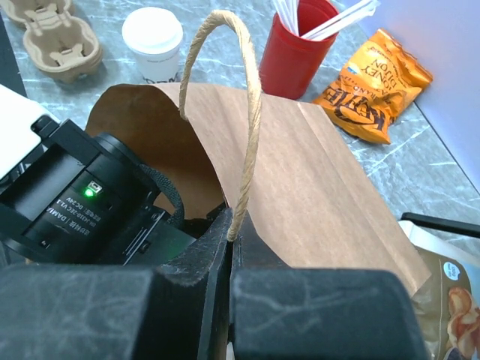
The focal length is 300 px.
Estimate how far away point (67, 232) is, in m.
0.163
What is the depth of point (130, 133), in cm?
25.6
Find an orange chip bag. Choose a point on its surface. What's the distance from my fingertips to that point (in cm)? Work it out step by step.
Where the fingertips would meet: pixel (234, 215), depth ≈ 14.9 cm
Orange chip bag: pixel (382, 78), depth ≈ 60.3 cm
Ahead = object depth - fingertip depth = 60.3 - 14.9 = 45.4 cm
Right of the fingertips ≈ 28.8 cm
Down from the fingertips ≈ -22.4 cm
Straight-line distance = sqrt(ahead^2 + right^2 + down^2) = sqrt(45.4^2 + 28.8^2 + (-22.4)^2) = 58.2 cm
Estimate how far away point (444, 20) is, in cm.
53.8
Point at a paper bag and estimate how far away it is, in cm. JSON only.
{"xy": [317, 210], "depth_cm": 21.0}
